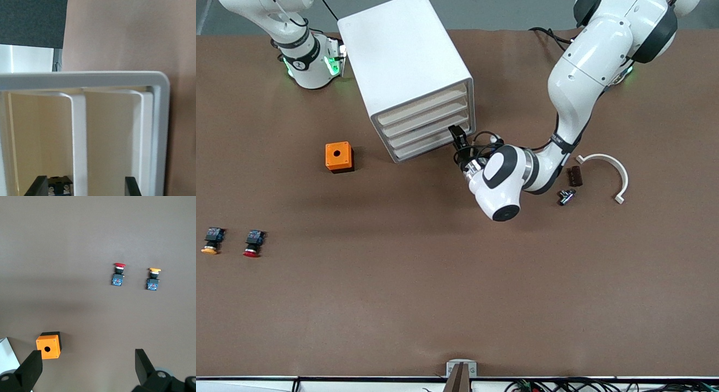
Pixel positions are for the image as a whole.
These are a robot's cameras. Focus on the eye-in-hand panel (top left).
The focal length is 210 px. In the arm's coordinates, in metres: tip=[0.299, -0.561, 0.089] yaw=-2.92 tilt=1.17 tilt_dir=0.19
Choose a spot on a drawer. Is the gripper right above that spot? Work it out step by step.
Drawer: pixel (79, 144)
Going straight down, the gripper lands at: (178, 175)
Gap right in the picture ≈ -0.016 m
Gap up in the picture ≈ 0.036 m
Picture right, in the arm's axes = (cos(yaw), sin(yaw)) = (cos(-2.92), sin(-2.92)) = (-0.976, -0.220)
Picture up, in the arm's axes = (-sin(yaw), cos(yaw)) = (0.220, -0.976)
Move = gap right × picture right + gap up × picture up = -0.016 × (-0.976, -0.220) + 0.036 × (0.220, -0.976) = (0.024, -0.032) m
Goal = tip + move = (0.299, -0.561) + (0.024, -0.032) = (0.323, -0.593) m
Distance to move = √(0.024² + (-0.032)²) = 0.040 m
Lined up (within 0.02 m)? 0.040 ≥ 0.02, so no
